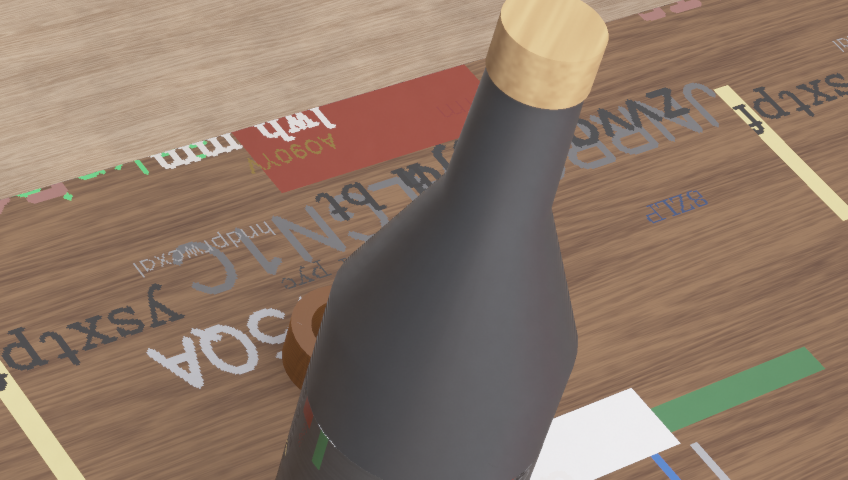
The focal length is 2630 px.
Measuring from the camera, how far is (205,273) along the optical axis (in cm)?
104.1

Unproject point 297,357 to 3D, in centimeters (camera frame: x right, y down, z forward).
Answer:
(-4.8, 4.5, 100.2)

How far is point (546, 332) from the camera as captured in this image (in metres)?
0.762

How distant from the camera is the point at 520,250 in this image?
29.27 inches

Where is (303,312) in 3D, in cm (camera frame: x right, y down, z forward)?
(-4.6, 2.8, 101.1)

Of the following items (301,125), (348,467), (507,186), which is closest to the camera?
(507,186)

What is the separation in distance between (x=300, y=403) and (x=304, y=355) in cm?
19.0

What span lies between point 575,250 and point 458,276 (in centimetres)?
36.0

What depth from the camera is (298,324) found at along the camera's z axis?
3.299 ft

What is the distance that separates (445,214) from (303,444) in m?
0.101

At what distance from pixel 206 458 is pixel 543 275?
0.257m

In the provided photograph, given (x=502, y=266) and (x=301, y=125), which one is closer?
(x=502, y=266)

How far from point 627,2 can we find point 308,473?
5.903 feet

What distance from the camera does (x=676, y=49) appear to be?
3.988ft

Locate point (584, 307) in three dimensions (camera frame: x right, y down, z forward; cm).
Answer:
(6.6, 2.8, 107.7)

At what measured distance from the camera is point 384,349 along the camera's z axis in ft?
2.486

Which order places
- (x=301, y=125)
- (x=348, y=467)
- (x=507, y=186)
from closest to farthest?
(x=507, y=186)
(x=348, y=467)
(x=301, y=125)

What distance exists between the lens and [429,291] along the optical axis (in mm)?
748

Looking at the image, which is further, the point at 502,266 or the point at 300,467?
the point at 300,467

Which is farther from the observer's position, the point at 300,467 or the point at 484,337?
the point at 300,467

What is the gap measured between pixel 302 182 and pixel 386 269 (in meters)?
0.338

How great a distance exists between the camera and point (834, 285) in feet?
3.682

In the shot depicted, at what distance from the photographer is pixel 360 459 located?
0.781 m
